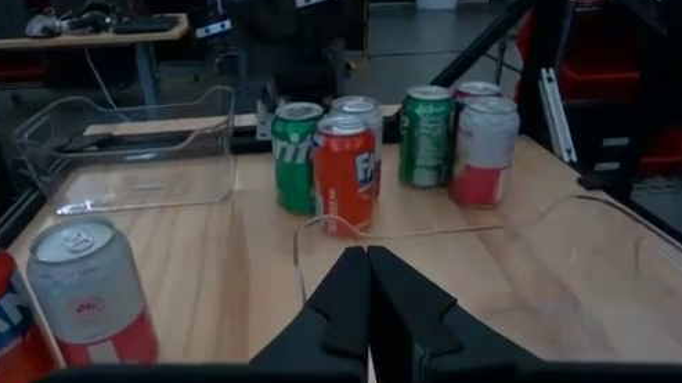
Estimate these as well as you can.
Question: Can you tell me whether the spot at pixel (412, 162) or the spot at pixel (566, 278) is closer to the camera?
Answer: It looks like the spot at pixel (566, 278) is nearer.

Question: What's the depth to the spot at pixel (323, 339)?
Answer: I'd estimate 62 mm.

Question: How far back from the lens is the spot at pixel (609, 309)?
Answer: The depth is 404 mm.

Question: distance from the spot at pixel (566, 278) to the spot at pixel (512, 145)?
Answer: About 158 mm.

